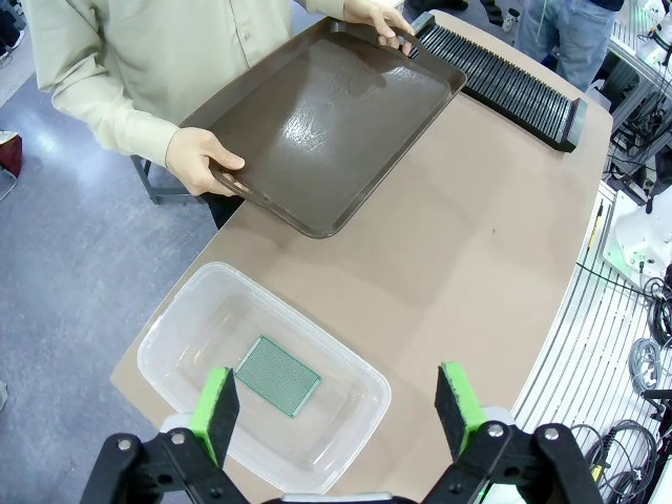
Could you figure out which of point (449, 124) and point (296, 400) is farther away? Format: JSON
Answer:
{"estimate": "point (449, 124)"}
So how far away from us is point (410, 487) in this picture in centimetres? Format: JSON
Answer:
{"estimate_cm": 51.6}
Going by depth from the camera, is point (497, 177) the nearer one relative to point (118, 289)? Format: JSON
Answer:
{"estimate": true}
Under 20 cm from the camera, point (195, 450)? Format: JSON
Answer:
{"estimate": true}
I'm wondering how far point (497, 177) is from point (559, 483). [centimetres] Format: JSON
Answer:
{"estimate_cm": 71.7}
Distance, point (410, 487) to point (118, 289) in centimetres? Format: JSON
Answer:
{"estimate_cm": 145.8}
